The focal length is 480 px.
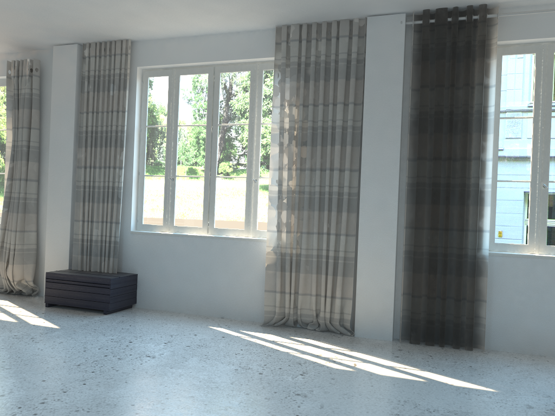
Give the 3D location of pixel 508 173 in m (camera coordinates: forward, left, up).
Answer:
(4.60, -2.21, 0.39)

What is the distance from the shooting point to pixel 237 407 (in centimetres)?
297

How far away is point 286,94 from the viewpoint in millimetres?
5185

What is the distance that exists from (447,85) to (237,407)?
3515 mm

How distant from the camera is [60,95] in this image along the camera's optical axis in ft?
19.9

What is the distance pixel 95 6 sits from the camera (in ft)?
16.0

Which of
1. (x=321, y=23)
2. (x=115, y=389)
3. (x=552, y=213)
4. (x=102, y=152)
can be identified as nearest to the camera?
(x=115, y=389)

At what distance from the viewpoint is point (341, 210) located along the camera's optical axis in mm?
4961

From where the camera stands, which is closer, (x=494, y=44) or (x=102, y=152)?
(x=494, y=44)

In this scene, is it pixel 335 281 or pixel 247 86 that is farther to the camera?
pixel 247 86

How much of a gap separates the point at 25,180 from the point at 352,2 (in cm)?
451

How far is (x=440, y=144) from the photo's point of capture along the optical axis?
4.57 m

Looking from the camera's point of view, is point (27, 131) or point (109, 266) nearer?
point (109, 266)

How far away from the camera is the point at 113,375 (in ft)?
11.3

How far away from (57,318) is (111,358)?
160 centimetres

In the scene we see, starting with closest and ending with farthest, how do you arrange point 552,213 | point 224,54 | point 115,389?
point 115,389 < point 552,213 < point 224,54

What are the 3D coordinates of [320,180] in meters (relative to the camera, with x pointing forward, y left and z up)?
(5.03, -0.45, 0.35)

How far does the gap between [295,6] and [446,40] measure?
1511 millimetres

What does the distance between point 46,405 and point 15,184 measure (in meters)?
4.13

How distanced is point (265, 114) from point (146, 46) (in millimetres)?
1753

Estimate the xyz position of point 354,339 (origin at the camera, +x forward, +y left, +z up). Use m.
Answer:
(4.72, -0.75, -1.23)

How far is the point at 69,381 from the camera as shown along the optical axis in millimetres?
3301

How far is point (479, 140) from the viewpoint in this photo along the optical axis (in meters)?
4.47
